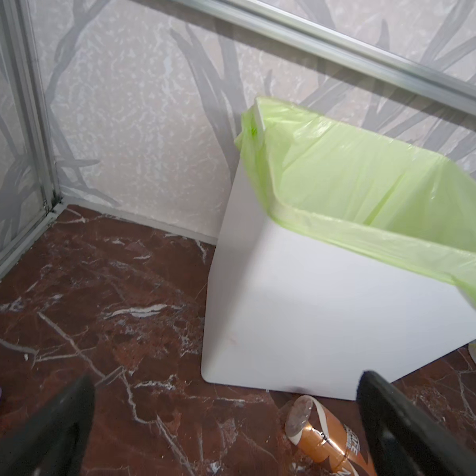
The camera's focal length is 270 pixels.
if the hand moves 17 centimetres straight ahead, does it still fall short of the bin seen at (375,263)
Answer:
nope
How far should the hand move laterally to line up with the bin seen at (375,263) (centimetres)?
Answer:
11.4 centimetres to the right or so.
